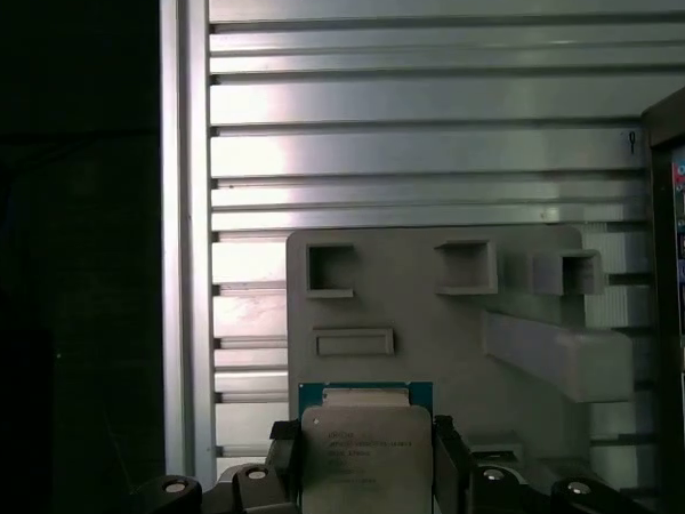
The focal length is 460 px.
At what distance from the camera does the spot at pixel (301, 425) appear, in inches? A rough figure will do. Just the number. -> 6
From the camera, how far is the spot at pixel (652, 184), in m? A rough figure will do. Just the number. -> 0.32
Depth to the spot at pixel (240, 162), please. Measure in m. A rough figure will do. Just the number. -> 0.34
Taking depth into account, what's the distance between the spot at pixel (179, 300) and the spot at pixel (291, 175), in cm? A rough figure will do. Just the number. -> 13
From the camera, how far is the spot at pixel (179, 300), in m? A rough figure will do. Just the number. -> 0.33
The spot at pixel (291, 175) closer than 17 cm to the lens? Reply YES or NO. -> NO
